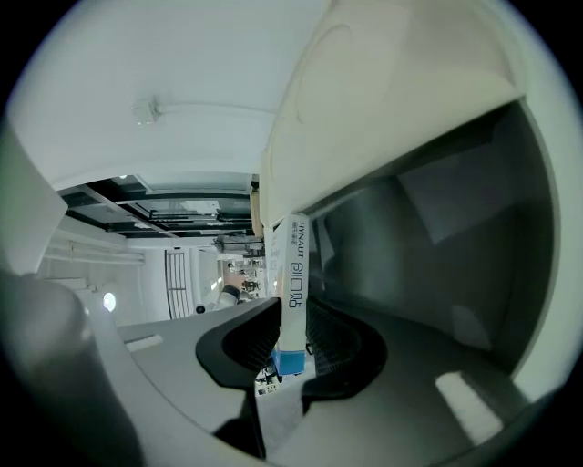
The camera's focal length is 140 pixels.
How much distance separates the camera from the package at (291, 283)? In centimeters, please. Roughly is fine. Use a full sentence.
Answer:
Seen from the camera, the package at (291, 283) lies at a depth of 10 centimeters.
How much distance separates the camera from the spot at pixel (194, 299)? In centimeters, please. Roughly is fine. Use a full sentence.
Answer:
Seen from the camera, the spot at pixel (194, 299) lies at a depth of 368 centimeters.
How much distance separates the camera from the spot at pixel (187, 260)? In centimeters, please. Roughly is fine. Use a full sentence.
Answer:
Seen from the camera, the spot at pixel (187, 260) lies at a depth of 379 centimeters.
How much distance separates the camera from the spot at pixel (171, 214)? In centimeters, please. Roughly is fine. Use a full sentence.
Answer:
Seen from the camera, the spot at pixel (171, 214) lies at a depth of 188 centimeters.
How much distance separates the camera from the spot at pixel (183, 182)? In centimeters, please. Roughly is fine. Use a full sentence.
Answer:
Seen from the camera, the spot at pixel (183, 182) lies at a depth of 123 centimeters.
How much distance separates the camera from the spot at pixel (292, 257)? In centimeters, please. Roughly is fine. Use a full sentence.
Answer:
Seen from the camera, the spot at pixel (292, 257) lies at a depth of 11 centimeters.
